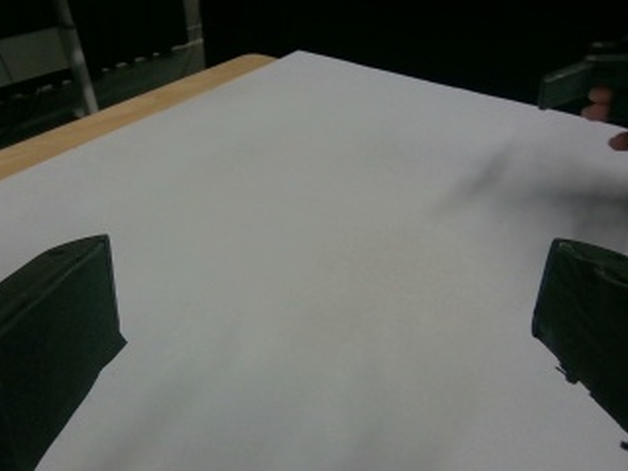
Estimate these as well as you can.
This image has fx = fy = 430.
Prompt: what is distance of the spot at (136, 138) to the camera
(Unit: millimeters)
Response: Close to 432 mm.

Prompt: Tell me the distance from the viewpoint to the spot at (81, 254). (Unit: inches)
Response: Roughly 2.9 in from the viewpoint.

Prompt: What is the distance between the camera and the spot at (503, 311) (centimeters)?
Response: About 28.7 cm.

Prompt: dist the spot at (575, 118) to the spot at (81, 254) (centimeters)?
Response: Best guess: 58.2 cm.

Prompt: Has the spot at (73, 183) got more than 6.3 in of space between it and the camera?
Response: yes

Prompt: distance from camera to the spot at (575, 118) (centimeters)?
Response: The camera is 51.9 cm from the spot at (575, 118).

